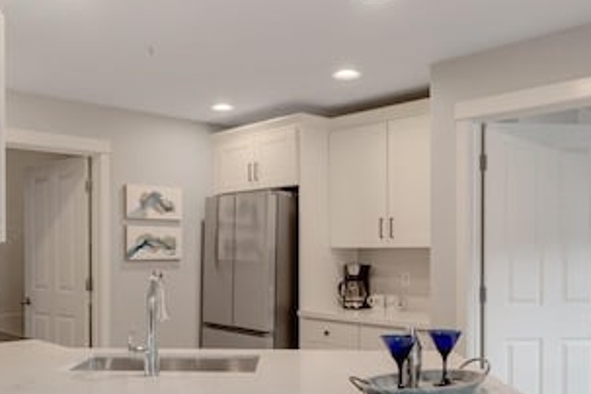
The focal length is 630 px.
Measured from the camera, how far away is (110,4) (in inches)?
104

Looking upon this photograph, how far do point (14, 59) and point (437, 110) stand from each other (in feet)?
7.50

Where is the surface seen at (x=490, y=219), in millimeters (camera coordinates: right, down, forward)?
(1011, 132, 3495)

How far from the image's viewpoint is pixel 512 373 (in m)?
3.45

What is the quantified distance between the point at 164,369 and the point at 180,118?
2.80 meters

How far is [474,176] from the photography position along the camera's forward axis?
3.48 meters

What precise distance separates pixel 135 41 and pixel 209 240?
195 cm

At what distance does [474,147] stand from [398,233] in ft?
2.68

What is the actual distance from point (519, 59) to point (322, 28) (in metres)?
1.01

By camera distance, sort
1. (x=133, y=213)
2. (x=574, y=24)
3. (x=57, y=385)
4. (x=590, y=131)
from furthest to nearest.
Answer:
(x=133, y=213)
(x=590, y=131)
(x=574, y=24)
(x=57, y=385)

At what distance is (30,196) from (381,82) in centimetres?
270

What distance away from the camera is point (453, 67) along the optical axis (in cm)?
356

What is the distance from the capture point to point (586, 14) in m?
2.97

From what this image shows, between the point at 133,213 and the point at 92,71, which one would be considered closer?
the point at 92,71

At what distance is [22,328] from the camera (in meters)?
4.77

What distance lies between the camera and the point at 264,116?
480 cm

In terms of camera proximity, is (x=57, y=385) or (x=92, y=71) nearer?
(x=57, y=385)

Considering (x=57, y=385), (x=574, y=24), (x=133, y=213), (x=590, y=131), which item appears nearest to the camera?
(x=57, y=385)

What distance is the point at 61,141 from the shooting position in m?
4.04

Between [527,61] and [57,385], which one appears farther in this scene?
[527,61]

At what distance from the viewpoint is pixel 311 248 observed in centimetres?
437

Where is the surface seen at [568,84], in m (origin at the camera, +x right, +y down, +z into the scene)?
(1.23, -0.50, 3.14)

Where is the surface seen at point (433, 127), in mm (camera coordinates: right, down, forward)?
(738, -364, 3632)
